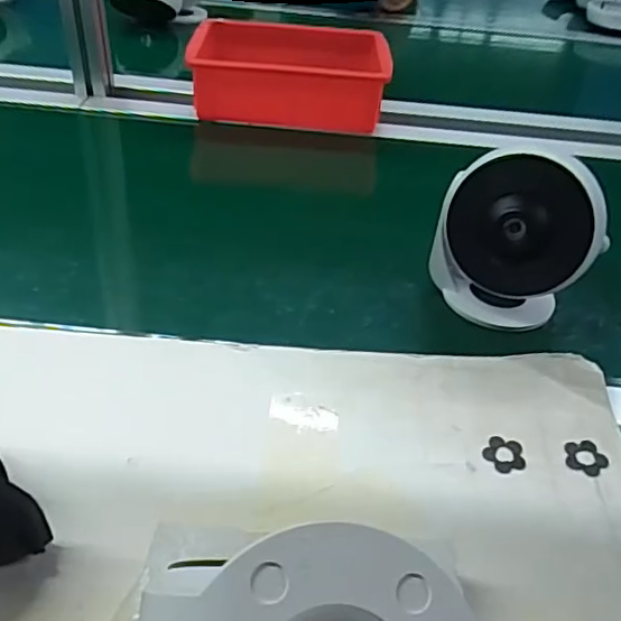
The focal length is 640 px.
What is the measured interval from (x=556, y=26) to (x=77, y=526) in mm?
1452

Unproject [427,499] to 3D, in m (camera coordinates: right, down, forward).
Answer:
(0.070, 0.112, 0.379)

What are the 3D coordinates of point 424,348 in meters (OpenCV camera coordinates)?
(0.089, 0.029, 0.501)

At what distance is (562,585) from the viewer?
34.3 cm

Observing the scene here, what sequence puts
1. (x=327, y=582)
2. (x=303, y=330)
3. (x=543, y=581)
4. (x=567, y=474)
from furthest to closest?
(x=303, y=330), (x=567, y=474), (x=543, y=581), (x=327, y=582)

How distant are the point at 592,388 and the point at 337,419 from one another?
183 millimetres

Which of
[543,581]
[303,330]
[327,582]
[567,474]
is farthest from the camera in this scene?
[303,330]

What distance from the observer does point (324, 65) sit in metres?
0.763

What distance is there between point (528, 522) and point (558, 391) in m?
0.111

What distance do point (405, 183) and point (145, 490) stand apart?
604mm

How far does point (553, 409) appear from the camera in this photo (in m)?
0.435

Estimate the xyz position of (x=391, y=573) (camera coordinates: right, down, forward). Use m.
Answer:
(0.024, 0.078, 0.190)

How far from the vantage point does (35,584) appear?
1.048 ft

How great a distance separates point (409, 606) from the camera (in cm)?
18.7

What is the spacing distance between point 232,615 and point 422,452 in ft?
0.803

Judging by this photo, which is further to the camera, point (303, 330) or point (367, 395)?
point (303, 330)

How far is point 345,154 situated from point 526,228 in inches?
16.54

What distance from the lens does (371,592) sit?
7.36 inches

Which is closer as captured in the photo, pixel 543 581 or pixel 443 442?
pixel 543 581

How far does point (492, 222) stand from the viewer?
0.482m

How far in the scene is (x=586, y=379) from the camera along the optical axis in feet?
1.479

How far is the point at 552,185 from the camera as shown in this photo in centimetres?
46.1

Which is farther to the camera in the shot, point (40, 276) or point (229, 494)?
point (40, 276)
